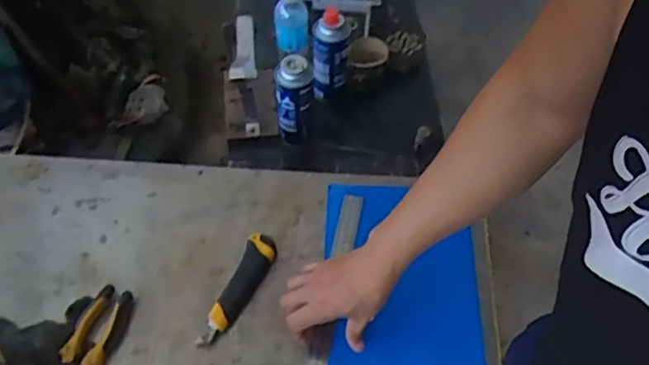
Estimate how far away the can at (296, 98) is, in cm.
106.5
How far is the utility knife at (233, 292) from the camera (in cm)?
75.2
